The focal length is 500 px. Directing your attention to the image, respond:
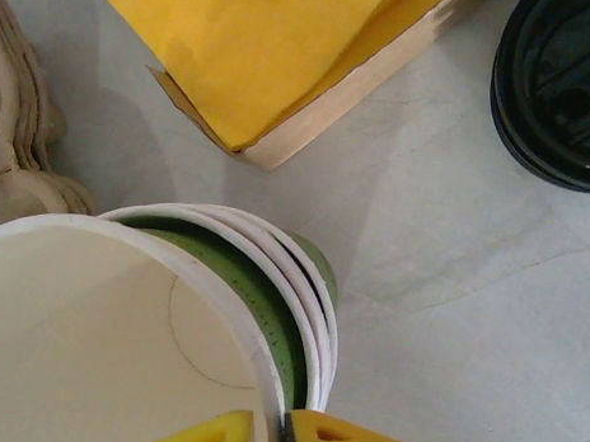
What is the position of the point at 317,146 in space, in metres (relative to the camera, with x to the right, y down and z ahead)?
(0.011, -0.038, 0.260)

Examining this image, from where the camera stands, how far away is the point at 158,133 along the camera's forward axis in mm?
277

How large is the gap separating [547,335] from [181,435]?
21.5 centimetres

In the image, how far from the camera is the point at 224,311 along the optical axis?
0.087 metres

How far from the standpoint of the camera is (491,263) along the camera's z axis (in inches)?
9.65

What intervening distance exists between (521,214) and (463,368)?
0.264ft

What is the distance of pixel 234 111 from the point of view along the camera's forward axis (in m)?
0.232

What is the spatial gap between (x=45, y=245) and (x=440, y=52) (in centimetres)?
20.5

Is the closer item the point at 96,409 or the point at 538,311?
the point at 96,409

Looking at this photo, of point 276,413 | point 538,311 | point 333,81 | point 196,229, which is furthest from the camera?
point 538,311

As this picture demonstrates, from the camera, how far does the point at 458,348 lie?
24.9 cm

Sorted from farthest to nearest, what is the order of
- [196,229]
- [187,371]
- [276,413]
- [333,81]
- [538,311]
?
1. [538,311]
2. [333,81]
3. [187,371]
4. [196,229]
5. [276,413]

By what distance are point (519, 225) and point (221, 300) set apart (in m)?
0.195

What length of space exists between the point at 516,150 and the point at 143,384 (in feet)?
0.552

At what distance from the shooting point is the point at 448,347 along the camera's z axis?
250 millimetres

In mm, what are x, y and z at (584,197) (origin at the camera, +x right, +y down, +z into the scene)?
(132, -11, 237)

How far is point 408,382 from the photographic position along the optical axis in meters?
0.254

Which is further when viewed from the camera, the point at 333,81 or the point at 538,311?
the point at 538,311

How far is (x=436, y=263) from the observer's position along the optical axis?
0.820ft

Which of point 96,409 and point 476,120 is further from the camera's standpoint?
point 476,120

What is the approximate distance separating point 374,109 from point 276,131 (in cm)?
6.7

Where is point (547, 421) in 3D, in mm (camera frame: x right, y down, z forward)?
(121, 97, 242)

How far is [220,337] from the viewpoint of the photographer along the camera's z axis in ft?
0.558
